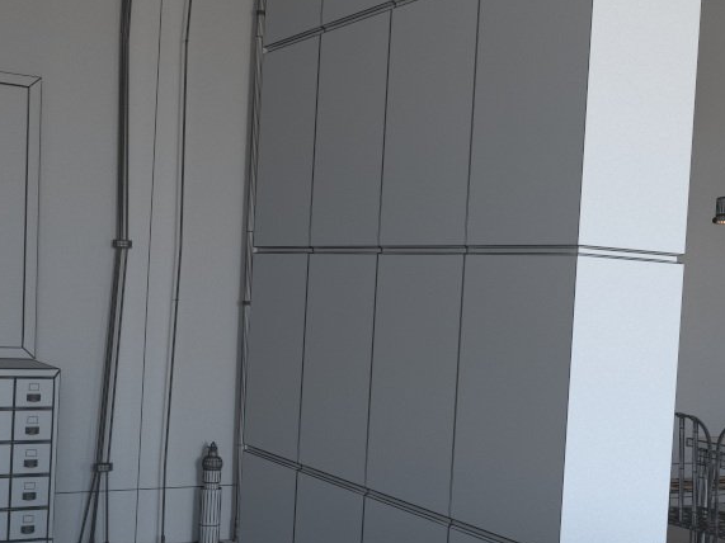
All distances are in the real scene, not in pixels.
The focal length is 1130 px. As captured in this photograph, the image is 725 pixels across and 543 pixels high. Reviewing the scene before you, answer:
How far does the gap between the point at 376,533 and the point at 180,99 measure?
3239 mm

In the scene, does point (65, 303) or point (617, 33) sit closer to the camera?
point (617, 33)

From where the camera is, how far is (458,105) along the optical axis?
3.43m

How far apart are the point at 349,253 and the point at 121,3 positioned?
2.73 m

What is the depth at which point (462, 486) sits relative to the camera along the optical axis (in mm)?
3297

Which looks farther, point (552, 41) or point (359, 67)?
point (359, 67)

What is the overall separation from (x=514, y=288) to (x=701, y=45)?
18.5 feet

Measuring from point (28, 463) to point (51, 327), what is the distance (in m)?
0.93

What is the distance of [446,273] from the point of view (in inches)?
135

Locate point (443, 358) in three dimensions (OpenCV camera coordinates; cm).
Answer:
(25, 27, 342)

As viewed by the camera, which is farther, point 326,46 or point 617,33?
point 326,46

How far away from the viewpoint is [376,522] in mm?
3712

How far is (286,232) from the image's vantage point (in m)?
4.42

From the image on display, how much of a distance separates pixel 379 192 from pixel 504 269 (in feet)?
2.52

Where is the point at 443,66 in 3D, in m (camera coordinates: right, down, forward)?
(0.25, -0.63, 3.51)

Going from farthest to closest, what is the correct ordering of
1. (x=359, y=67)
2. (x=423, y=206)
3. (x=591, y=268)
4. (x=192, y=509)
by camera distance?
(x=192, y=509) > (x=359, y=67) > (x=423, y=206) > (x=591, y=268)

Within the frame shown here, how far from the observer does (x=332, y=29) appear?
418 cm

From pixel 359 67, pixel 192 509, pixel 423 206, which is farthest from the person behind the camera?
pixel 192 509

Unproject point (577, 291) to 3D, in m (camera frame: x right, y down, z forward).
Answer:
(0.56, 0.05, 2.92)

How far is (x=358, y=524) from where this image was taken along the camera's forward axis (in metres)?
3.81

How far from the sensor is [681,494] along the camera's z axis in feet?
16.8

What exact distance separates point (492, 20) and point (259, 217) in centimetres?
163

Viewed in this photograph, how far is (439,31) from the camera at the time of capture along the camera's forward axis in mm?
3547
